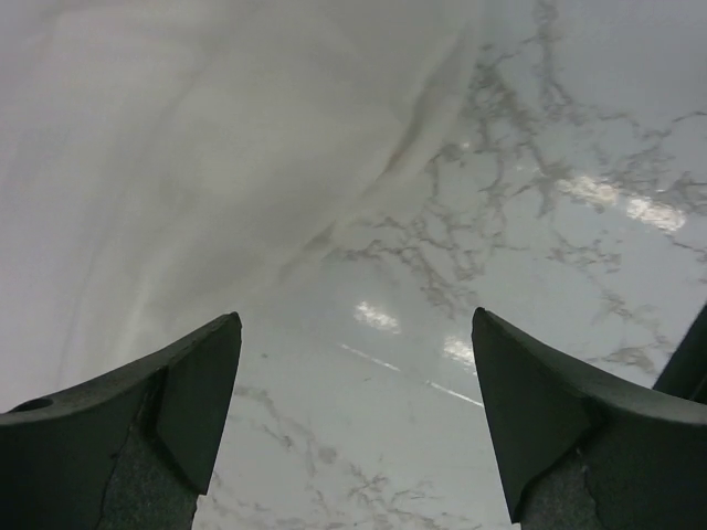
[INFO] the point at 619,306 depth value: 264 mm
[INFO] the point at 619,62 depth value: 238 mm
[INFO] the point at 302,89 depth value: 261 mm
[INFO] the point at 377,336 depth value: 285 mm
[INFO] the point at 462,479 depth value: 299 mm
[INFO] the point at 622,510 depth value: 68 mm
